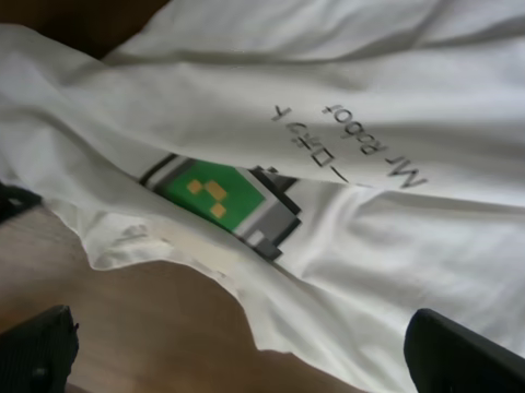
Along the tool's pointing axis, how far past the tip is the cloth at (x=415, y=103)? (in inches) Tell me briefly.
=> Approximately 6.4 inches.
The cloth at (x=415, y=103): lateral and vertical shift needed to align the TCP? (in inches) Tell me briefly.
=> Adjust 4.4 inches to the right and 1.2 inches up.
